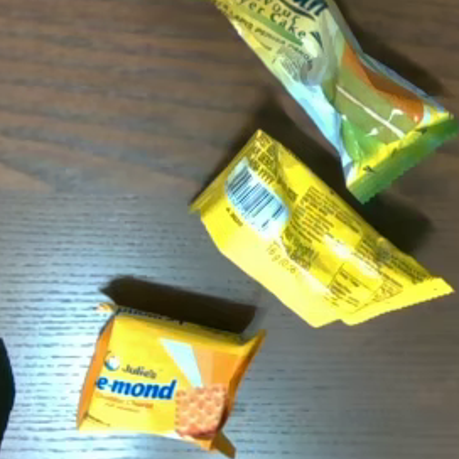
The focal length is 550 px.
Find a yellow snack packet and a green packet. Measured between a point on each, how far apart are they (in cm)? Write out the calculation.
Yellow snack packet: at (286, 230), depth ≈ 22.6 cm
Green packet: at (380, 120), depth ≈ 22.2 cm
Offset in the image plane ≈ 5.9 cm
Depth offset = 22.6 - 22.2 = 0.4 cm
Total distance = √(offset in the image plane² + depth offset²) = √(5.9² + 0.4²) = 5.9 cm
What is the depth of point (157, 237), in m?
0.252
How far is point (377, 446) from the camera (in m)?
0.277
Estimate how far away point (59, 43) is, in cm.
23.6
